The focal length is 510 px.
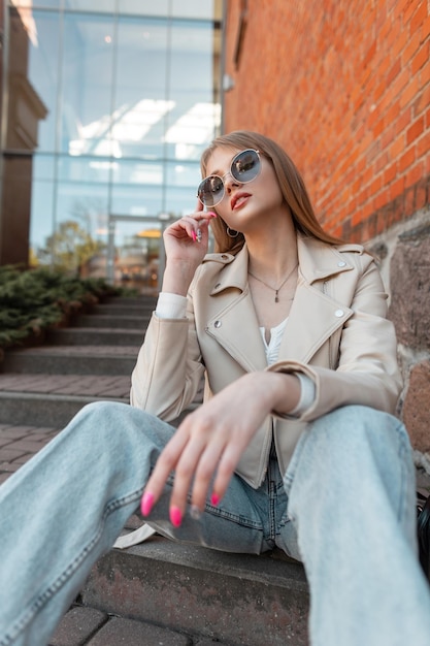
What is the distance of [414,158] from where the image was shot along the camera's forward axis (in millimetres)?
2311

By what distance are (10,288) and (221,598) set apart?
4895mm

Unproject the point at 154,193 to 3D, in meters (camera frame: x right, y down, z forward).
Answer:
(-1.69, -3.59, 14.09)

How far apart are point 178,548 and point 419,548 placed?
80cm

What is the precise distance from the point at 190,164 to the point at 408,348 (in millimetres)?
12705

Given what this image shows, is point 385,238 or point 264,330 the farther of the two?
point 385,238

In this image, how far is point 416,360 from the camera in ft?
7.74

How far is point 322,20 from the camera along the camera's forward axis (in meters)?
3.94

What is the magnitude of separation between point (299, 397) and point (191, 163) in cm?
1389

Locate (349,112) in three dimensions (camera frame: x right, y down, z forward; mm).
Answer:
(885, -1385, 3357)

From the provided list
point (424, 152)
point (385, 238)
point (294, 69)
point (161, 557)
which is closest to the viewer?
point (161, 557)

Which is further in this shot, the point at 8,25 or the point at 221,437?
the point at 8,25

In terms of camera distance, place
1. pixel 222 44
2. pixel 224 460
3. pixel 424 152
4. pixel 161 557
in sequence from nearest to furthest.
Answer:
pixel 224 460
pixel 161 557
pixel 424 152
pixel 222 44

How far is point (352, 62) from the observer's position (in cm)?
325

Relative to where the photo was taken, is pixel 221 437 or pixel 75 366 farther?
pixel 75 366

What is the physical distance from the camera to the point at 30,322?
563cm

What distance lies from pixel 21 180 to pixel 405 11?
1358 cm

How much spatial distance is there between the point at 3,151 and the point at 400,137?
14.0 meters

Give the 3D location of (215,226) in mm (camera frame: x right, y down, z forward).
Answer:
(0, -385, 2031)

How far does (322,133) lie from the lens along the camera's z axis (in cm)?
409

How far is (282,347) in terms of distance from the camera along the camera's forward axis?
1.61m

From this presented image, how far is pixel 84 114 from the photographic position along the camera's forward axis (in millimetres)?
14156

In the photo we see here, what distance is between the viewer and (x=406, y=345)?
8.14 ft
